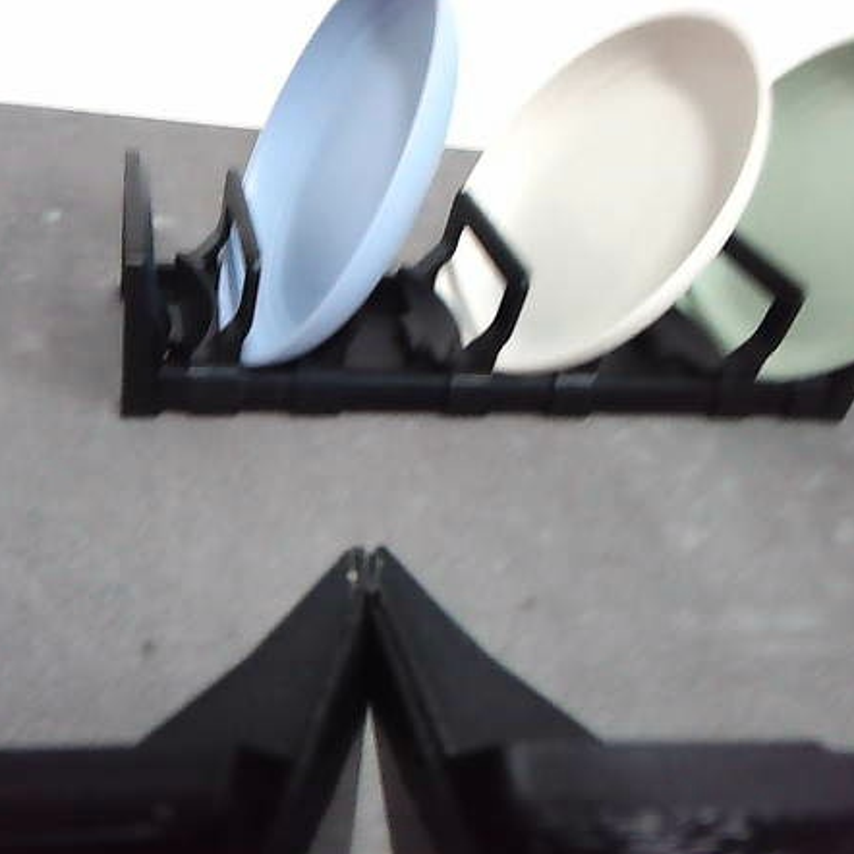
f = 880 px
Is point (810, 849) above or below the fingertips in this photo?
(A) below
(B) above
(A)
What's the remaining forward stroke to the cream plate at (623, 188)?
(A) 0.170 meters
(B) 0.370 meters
(B)
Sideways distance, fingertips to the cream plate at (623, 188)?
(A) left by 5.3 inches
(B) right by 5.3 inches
(B)
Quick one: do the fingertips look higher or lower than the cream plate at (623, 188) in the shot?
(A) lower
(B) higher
(A)
